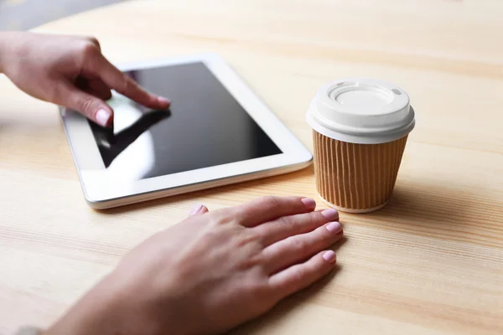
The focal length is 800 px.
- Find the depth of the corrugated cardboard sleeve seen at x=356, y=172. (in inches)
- 24 in.
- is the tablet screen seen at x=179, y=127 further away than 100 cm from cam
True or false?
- false
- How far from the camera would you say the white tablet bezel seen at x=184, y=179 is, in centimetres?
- Roughly 66 cm from the viewpoint.
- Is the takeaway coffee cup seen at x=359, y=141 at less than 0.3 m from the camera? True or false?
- false
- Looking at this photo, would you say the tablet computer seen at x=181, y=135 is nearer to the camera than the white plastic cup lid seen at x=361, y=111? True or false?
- false
